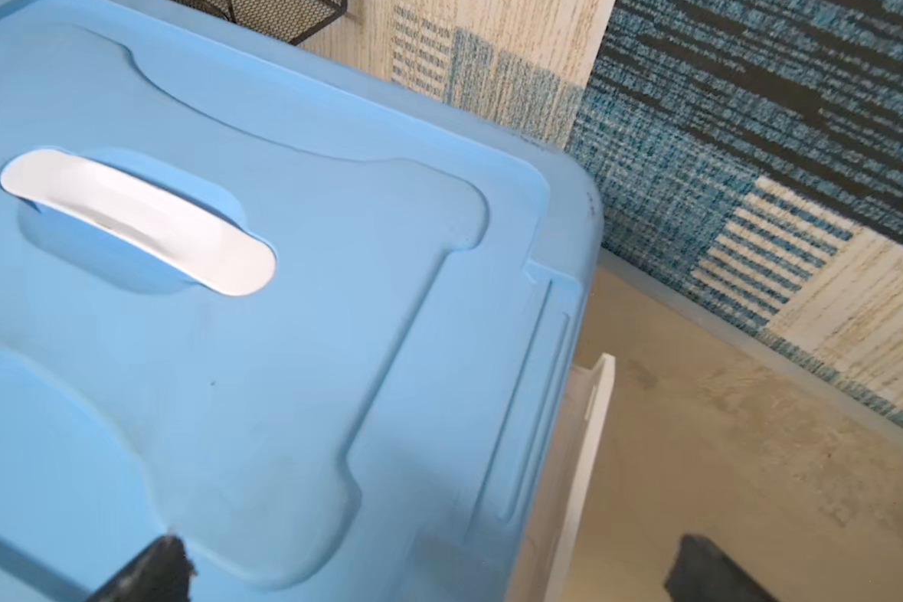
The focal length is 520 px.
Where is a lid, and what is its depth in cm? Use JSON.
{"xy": [125, 279], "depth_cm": 17.8}
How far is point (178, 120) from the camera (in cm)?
22.7
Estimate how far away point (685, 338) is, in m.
0.408
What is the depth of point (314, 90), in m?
0.250
